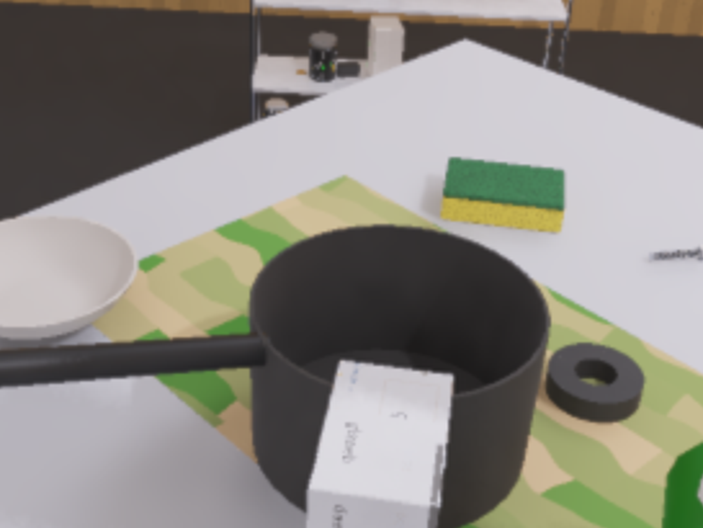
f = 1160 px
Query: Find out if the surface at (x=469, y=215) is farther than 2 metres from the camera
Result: no
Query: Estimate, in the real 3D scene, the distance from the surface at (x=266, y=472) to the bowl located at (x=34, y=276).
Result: 0.304 metres
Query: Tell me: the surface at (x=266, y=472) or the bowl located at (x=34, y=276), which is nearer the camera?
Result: the surface at (x=266, y=472)
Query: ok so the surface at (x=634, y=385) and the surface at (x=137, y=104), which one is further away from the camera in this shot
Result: the surface at (x=137, y=104)
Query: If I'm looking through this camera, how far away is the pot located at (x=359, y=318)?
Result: 0.899 metres
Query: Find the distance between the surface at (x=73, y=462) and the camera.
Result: 0.802 metres
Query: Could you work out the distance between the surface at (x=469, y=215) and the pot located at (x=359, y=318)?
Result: 0.231 metres
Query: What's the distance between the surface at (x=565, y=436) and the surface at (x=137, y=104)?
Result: 2.211 metres
